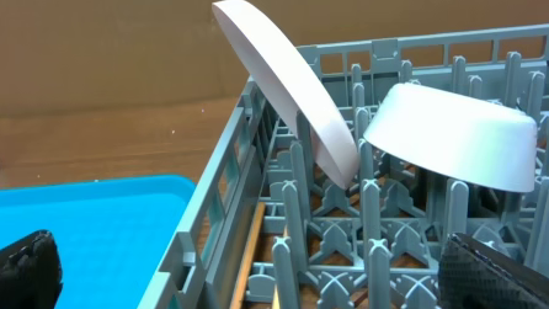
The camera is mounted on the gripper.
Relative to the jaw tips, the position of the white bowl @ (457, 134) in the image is higher.
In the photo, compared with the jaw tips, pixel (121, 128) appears higher.
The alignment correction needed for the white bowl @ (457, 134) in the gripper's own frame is 130 millimetres right and 48 millimetres down.
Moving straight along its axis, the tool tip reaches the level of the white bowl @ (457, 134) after 148 millimetres.
